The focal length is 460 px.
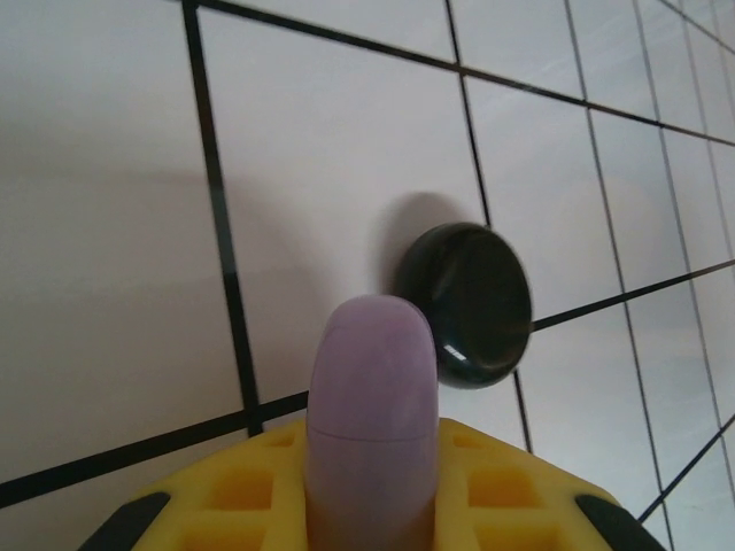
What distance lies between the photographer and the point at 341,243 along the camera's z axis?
12.5 cm

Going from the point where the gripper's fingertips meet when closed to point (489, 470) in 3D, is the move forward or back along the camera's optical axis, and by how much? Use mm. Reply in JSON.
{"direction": "back", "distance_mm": 21}

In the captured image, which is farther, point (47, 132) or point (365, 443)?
point (47, 132)

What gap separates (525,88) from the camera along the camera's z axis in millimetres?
196

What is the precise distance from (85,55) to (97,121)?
1.4cm

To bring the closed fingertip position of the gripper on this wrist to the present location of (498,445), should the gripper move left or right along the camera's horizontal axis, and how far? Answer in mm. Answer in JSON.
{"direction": "right", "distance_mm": 23}

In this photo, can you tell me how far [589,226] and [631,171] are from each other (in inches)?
2.70

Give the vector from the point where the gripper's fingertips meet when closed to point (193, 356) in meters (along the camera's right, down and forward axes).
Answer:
(-0.038, -0.017, 0.004)

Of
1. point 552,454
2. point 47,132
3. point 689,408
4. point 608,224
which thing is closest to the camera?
point 47,132

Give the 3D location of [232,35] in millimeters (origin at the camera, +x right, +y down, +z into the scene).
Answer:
(-33, -61, 113)

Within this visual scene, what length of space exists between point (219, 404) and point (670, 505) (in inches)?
9.52

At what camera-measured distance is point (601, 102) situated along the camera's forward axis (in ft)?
0.79

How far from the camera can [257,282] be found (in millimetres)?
109

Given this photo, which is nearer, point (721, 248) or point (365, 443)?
point (365, 443)

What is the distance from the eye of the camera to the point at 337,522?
0.07 meters

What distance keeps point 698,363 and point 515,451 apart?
0.891ft

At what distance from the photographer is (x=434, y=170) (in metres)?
0.15

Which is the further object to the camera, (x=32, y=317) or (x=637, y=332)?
(x=637, y=332)

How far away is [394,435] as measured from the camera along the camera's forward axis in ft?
0.21

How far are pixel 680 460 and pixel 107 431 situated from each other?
278 millimetres

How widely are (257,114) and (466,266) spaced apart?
0.07 meters

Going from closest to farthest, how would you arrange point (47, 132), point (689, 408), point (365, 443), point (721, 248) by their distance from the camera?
point (365, 443) → point (47, 132) → point (689, 408) → point (721, 248)

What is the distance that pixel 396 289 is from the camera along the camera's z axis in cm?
12.8

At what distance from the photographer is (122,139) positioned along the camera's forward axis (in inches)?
3.72

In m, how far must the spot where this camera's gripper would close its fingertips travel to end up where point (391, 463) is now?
0.03

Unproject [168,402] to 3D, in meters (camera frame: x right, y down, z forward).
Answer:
(-0.041, 0.026, 0.093)

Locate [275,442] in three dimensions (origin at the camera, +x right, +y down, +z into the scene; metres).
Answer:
(-0.016, 0.030, 0.082)
